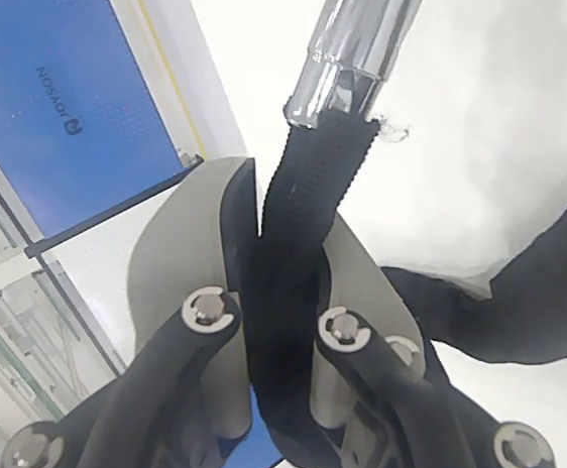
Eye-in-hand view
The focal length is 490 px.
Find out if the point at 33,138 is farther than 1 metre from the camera yes
